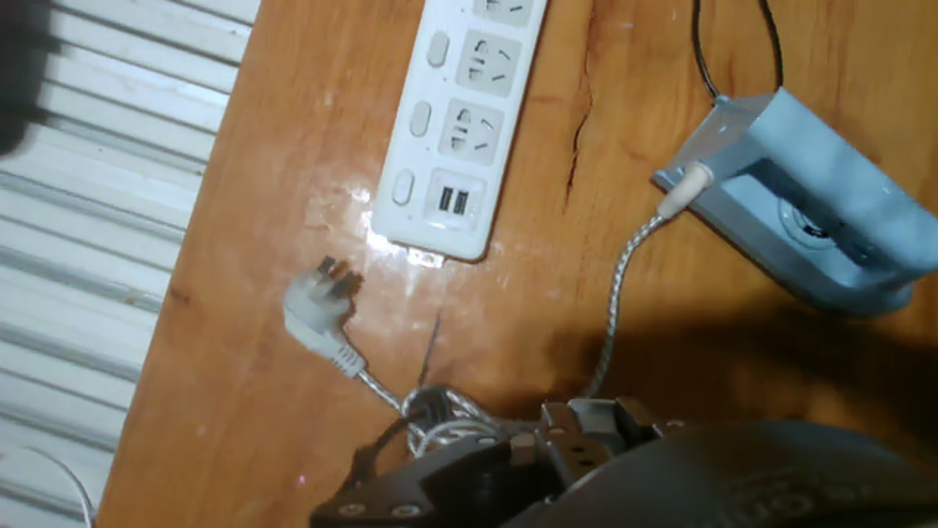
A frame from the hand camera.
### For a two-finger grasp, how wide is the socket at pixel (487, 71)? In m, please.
0.031 m

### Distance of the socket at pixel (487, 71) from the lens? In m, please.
0.364 m

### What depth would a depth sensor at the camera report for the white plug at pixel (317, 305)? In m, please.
0.357 m

